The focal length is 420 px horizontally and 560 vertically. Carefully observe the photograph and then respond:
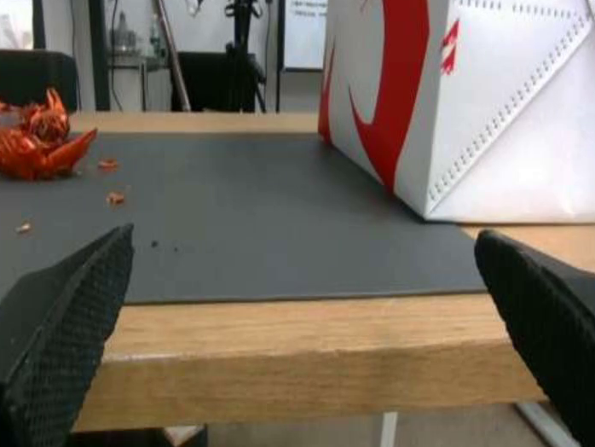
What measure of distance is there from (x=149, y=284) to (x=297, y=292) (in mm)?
59

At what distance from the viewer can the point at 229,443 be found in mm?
1236

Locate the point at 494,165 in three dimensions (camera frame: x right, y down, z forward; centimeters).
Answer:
(10.9, -2.4, 23.6)

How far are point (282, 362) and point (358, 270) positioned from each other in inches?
2.44

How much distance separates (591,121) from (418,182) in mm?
95

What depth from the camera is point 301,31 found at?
8.233 feet

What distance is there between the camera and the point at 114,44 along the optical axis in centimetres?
172.8

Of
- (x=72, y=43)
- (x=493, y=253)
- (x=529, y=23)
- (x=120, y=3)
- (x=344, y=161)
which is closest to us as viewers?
(x=493, y=253)

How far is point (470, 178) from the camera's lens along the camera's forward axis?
0.774 feet

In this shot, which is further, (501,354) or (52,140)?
(52,140)

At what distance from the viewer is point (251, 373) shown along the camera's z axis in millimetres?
131

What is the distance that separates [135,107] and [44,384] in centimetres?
192.6

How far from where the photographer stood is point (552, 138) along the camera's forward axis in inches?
9.33

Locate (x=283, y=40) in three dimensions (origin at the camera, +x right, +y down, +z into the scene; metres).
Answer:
(-0.089, -0.827, 2.491)

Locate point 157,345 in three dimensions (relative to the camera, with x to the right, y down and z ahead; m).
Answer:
(-0.046, 0.030, 0.131)

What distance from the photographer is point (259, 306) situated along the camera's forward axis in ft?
0.505

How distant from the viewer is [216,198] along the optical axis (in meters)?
0.269

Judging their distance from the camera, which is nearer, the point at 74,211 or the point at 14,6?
the point at 74,211

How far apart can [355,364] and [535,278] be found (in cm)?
5.8

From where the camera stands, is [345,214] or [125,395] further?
[345,214]

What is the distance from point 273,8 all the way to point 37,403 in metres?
2.635

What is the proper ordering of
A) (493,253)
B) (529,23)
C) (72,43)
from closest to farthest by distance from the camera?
(493,253), (529,23), (72,43)

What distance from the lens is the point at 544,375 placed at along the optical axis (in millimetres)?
97
